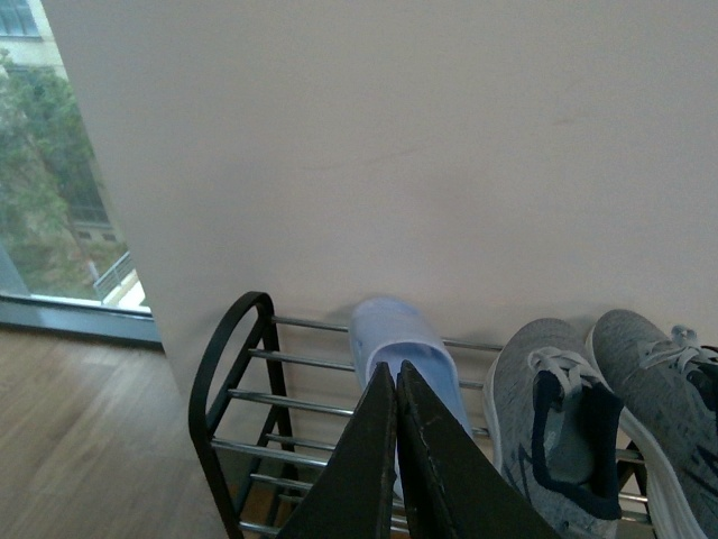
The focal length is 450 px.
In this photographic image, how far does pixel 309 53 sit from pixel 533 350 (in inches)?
13.39

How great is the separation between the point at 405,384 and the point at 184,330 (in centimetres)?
61.0

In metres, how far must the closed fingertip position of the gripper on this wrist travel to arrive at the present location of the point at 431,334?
0.368

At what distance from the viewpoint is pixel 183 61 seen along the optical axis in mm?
429

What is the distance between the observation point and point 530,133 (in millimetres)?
423

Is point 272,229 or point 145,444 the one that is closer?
point 272,229

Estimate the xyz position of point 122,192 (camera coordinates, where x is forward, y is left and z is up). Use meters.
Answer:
(0.525, 0.280, 0.097)

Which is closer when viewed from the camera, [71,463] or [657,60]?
[657,60]

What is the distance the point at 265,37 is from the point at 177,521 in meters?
0.957

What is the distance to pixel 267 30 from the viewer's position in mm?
404

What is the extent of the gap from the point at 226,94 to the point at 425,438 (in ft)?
1.464

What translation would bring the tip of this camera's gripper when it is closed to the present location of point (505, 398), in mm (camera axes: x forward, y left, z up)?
(285, -119, -84)

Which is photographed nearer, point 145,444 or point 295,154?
point 295,154

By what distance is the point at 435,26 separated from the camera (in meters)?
0.383

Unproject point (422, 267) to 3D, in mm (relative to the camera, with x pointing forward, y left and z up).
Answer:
(520, -73, 8)

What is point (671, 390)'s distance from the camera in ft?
1.196

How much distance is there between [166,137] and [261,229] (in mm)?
140

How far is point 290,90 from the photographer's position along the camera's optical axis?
0.431 metres

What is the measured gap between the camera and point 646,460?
377mm

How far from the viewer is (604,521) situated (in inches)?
10.12

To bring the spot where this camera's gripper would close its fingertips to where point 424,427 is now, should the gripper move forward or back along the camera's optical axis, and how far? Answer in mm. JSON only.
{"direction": "back", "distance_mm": 25}

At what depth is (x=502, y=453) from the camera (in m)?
0.350

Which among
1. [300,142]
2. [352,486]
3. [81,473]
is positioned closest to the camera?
[352,486]

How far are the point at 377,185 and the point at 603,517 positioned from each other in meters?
0.342

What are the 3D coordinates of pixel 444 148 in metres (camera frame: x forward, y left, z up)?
(0.442, -0.085, 0.125)

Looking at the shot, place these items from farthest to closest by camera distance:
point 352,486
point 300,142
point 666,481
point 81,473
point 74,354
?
point 74,354 > point 81,473 > point 300,142 > point 666,481 > point 352,486

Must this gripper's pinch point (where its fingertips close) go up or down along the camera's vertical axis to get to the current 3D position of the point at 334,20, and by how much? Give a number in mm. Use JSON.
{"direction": "up", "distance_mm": 247}
